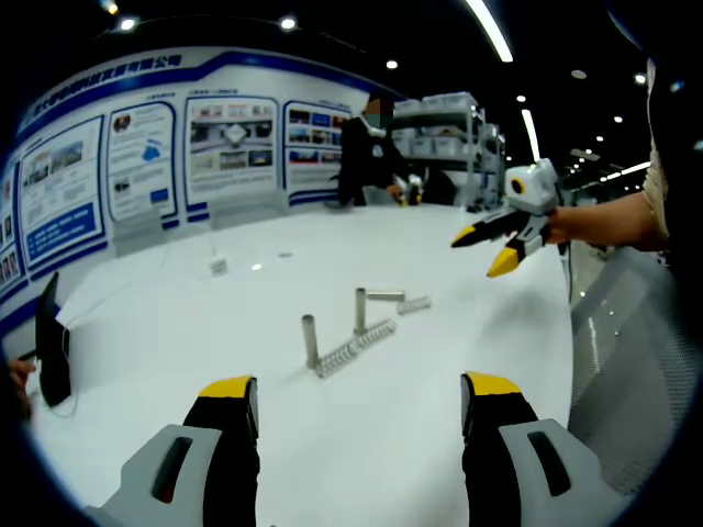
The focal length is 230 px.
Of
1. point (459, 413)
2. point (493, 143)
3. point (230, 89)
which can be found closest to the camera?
point (459, 413)

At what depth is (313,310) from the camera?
0.33 metres

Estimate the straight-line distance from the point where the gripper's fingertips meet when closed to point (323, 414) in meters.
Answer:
0.09

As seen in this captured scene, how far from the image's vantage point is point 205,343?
239mm

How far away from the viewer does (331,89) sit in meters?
2.15

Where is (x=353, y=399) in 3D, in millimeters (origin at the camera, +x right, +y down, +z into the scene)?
(-2, 115, 184)

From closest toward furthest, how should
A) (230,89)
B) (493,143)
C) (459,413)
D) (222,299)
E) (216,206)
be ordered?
(459,413)
(222,299)
(216,206)
(230,89)
(493,143)

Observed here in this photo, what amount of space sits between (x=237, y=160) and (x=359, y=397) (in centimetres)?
223.9

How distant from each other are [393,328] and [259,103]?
240.8cm

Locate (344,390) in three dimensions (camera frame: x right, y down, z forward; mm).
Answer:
(-10, 111, 194)

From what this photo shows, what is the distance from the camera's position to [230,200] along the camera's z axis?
97.2cm

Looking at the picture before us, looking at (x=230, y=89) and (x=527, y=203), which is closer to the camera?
(x=527, y=203)

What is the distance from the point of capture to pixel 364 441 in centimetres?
14.3

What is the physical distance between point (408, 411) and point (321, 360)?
102mm

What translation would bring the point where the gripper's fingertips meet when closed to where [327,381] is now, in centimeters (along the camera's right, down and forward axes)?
(-2.9, 4.9, 8.8)

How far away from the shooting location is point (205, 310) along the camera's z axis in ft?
1.02

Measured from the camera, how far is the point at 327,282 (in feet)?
1.34

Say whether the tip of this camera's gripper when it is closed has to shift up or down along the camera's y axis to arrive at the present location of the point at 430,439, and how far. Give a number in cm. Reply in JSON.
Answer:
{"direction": "down", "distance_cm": 7.4}

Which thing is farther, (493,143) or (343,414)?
(493,143)

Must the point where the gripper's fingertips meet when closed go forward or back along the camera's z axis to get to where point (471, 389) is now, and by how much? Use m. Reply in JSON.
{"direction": "back", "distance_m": 0.030}

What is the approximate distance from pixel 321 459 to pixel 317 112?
281.3 cm

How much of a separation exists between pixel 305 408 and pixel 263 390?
48 millimetres

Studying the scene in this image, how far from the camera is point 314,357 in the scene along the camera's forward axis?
217mm

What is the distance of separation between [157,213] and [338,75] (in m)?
2.50

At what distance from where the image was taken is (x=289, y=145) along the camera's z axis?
6.871ft

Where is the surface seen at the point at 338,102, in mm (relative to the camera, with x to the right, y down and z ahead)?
(-194, -2013, 2287)

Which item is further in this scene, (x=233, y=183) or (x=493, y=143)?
(x=493, y=143)
